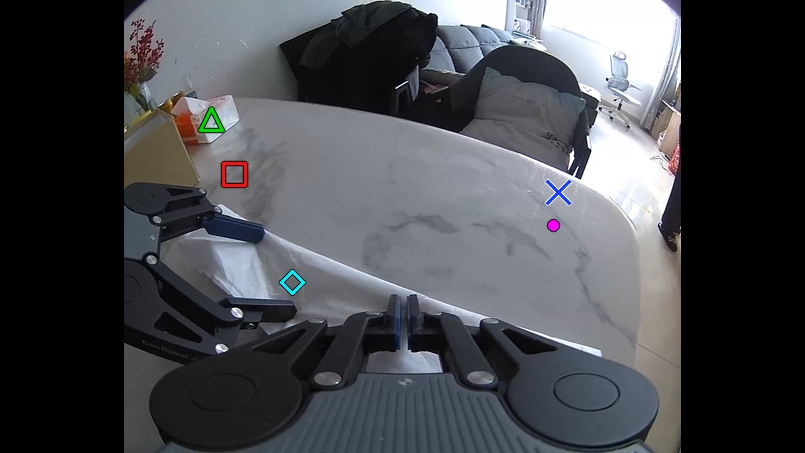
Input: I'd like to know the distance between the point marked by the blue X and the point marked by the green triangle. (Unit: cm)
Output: 58.3
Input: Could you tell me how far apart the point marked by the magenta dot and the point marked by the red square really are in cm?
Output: 39.2
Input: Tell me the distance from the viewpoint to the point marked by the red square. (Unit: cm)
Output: 29.5
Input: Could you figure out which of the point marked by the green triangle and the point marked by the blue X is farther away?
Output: point marked by the green triangle
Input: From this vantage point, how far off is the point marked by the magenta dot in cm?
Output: 22.2
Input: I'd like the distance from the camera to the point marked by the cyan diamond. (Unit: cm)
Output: 18.3
